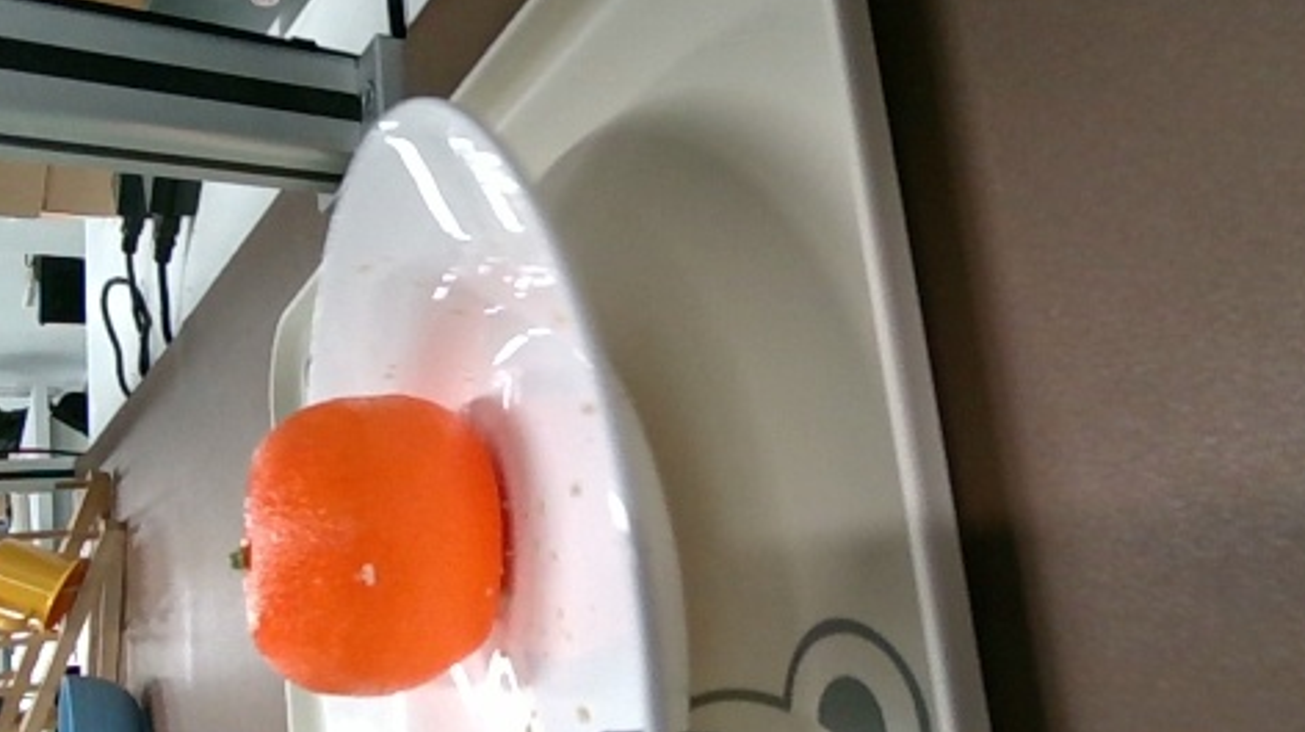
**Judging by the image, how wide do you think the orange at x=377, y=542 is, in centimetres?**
5.7 centimetres

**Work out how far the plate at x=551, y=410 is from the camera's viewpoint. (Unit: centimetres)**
22.1 centimetres

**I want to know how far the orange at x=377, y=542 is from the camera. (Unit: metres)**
0.227 metres

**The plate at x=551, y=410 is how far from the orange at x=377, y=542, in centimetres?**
4.8 centimetres

